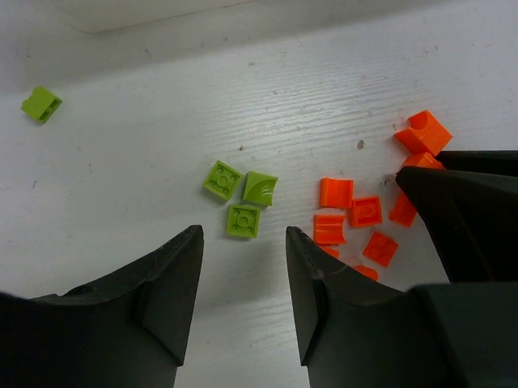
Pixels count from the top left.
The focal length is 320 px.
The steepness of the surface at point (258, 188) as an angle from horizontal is 17°.
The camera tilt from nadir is 7°.
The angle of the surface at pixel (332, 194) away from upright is 86°.
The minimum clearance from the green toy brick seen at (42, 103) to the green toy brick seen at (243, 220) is 0.103 m.
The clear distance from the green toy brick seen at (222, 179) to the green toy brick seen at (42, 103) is 0.085 m.
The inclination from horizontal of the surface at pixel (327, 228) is 5°.
